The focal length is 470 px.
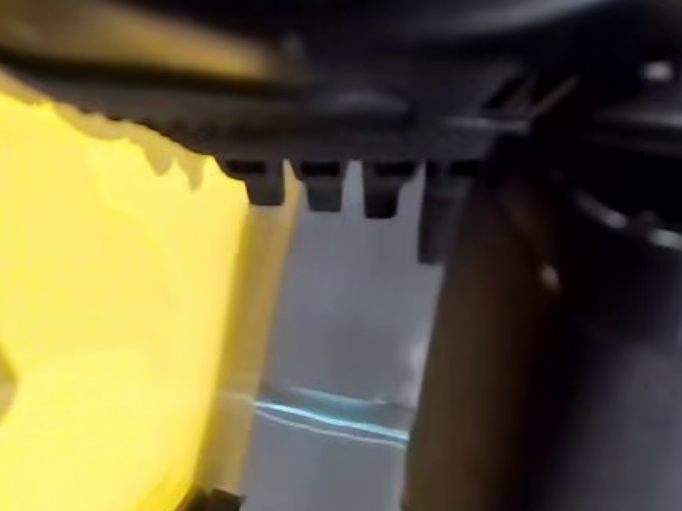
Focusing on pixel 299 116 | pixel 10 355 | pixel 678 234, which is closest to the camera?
pixel 678 234

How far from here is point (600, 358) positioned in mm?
42

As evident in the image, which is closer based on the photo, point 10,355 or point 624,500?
point 624,500

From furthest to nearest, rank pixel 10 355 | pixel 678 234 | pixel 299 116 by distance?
pixel 10 355
pixel 299 116
pixel 678 234

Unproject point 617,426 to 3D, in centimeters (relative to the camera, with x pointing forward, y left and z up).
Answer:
(4.3, -2.6, -1.6)

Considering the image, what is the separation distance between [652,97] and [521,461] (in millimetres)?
42

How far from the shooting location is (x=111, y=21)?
0.157 ft

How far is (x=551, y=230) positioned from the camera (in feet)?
0.146

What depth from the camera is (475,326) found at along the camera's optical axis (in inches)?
2.21

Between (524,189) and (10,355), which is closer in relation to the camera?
(524,189)

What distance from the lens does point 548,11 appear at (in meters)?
0.044

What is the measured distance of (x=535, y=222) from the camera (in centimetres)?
4.6

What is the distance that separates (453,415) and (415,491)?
0.021 metres

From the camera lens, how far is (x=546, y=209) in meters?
0.045

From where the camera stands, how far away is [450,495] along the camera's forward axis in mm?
62

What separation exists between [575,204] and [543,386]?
18 millimetres

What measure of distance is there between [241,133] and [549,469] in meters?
0.057

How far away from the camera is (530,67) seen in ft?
0.161

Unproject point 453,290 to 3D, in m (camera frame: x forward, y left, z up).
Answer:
(0.063, -0.015, -0.005)

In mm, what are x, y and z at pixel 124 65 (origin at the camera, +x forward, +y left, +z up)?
(54, 24, 21)

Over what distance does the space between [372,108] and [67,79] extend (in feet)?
0.119

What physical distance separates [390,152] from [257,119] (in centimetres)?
2.2

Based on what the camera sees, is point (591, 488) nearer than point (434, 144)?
Yes
